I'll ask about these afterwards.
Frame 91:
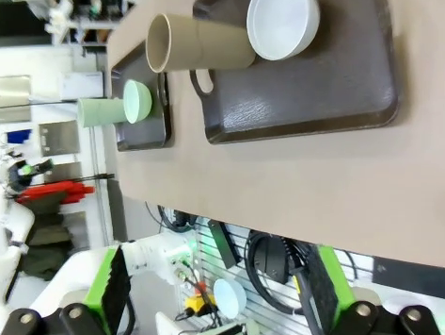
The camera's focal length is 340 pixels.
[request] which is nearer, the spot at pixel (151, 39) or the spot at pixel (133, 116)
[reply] The spot at pixel (151, 39).
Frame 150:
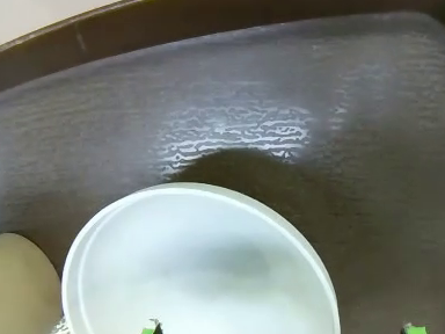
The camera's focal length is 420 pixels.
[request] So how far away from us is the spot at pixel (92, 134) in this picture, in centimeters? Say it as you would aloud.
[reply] Twenty-one centimetres.
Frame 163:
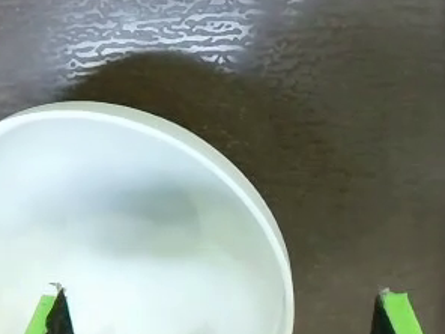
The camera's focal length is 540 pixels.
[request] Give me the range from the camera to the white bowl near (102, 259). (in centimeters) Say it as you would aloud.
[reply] Twenty centimetres.
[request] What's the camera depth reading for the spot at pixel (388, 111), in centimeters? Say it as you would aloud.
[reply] Eighteen centimetres.
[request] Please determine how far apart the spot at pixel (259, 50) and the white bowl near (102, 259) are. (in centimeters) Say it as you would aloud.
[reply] Nine centimetres.
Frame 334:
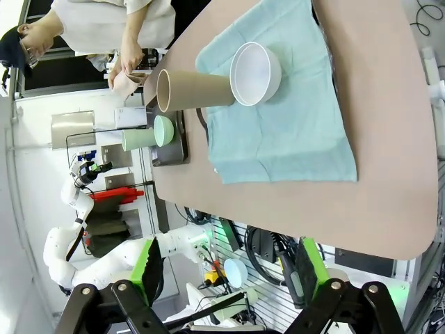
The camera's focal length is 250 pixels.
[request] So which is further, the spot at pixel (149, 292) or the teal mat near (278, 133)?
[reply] The teal mat near (278, 133).
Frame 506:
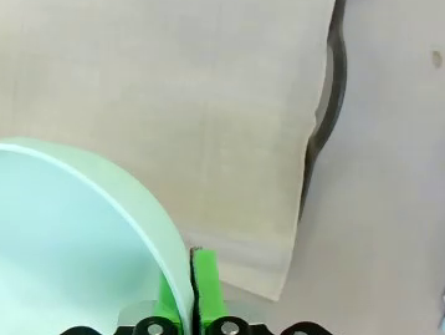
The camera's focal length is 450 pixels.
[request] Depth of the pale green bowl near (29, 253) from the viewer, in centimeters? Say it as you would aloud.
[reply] Sixteen centimetres.
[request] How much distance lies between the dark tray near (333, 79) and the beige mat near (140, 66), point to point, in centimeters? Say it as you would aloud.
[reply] Eighteen centimetres.
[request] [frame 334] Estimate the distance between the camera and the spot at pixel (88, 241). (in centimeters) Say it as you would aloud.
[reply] Three hundred seventy centimetres.
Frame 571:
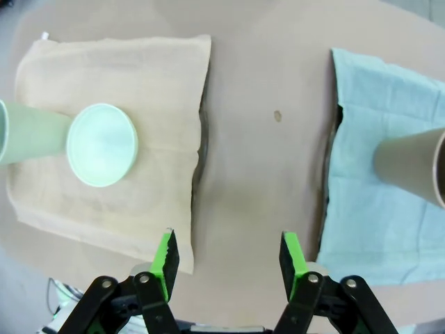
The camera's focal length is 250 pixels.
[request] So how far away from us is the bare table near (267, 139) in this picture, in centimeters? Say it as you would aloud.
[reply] Thirty-five centimetres.
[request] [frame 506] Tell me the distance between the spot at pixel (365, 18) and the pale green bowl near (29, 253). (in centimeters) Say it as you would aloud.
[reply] Thirty-five centimetres.
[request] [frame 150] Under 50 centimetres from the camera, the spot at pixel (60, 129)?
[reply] Yes.
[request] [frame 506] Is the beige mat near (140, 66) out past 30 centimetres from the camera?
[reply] Yes.
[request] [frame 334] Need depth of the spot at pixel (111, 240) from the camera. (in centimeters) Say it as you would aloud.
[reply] Three hundred eighty-three centimetres.
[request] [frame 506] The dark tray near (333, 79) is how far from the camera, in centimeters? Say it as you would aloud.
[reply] Thirty-eight centimetres.
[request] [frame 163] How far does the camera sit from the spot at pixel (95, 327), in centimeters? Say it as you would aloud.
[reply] Twenty centimetres.
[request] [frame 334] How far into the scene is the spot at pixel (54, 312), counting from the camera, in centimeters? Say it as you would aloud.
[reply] Three hundred sixty-seven centimetres.
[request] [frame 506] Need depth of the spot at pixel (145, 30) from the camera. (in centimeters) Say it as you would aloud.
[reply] Forty-two centimetres.
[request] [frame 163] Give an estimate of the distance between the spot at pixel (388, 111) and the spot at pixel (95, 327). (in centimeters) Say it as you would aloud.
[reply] Thirteen centimetres.
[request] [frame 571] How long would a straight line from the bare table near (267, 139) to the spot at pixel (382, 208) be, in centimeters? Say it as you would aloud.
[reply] Twenty-one centimetres.
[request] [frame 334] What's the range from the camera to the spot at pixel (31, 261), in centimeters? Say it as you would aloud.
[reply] Three hundred forty centimetres.
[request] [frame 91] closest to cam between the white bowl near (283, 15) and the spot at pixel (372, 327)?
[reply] The spot at pixel (372, 327).
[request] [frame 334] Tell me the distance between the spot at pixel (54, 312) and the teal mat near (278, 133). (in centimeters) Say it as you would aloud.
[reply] Five hundred fifty-one centimetres.
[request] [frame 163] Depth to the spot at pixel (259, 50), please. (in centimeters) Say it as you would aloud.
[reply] Seventeen centimetres.
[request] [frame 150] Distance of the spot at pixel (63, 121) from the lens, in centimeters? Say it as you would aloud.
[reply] Twenty-one centimetres.
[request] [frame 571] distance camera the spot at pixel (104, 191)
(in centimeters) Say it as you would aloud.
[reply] Thirty-seven centimetres.
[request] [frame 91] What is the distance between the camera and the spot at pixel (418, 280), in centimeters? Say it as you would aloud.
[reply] Forty-eight centimetres.
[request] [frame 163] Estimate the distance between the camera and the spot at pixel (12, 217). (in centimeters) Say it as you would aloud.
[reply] Eighteen centimetres.
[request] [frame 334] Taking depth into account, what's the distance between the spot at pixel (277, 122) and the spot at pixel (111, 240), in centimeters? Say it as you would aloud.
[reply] Four hundred nine centimetres.
